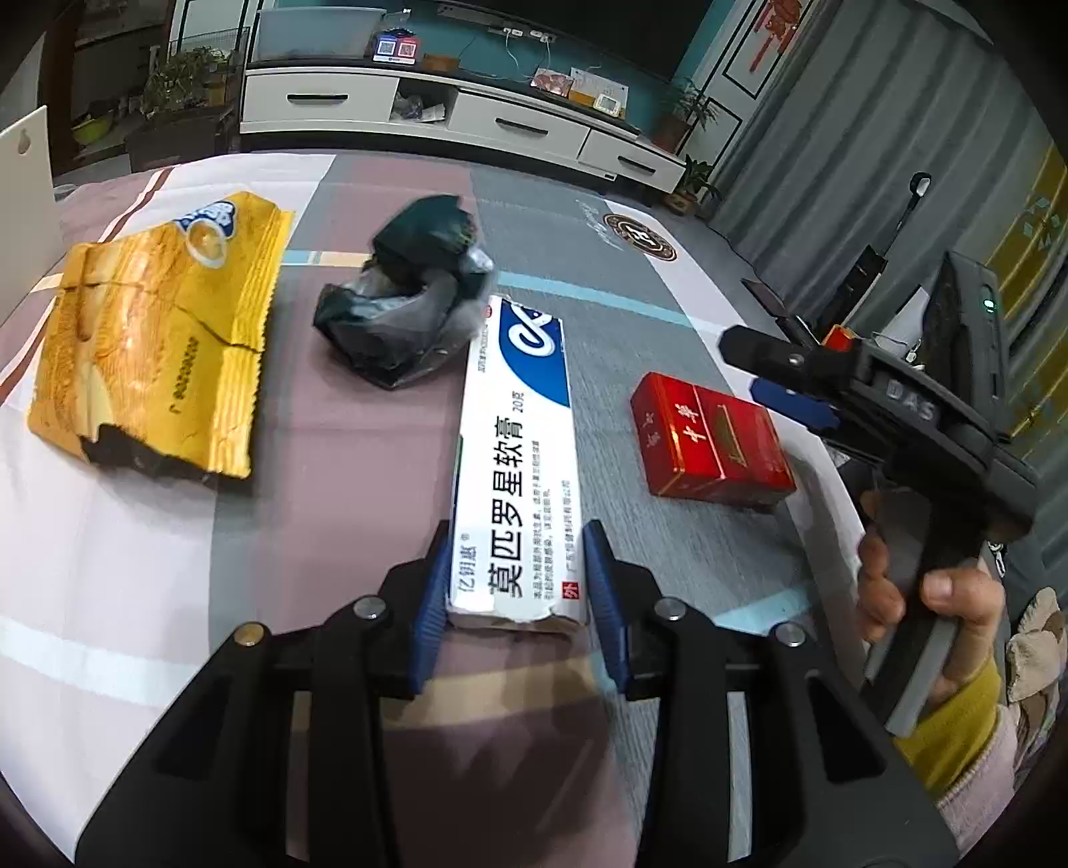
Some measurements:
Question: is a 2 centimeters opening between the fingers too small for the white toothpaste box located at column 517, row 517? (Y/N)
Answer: Y

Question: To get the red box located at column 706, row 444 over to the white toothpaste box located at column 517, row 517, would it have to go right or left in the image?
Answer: left

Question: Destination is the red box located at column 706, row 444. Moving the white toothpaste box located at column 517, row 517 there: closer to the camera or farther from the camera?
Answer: farther

